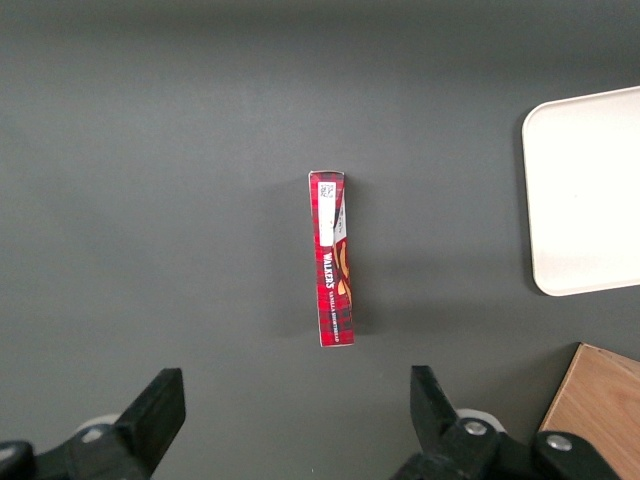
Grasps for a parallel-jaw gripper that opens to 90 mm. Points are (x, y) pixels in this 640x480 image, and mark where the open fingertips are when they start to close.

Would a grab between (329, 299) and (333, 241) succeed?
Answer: No

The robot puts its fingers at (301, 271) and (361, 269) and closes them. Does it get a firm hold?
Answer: Yes

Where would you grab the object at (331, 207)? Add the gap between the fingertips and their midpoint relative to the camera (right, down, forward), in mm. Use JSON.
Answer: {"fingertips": [[308, 261], [350, 260]], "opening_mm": 51, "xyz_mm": [8, 19, 476]}

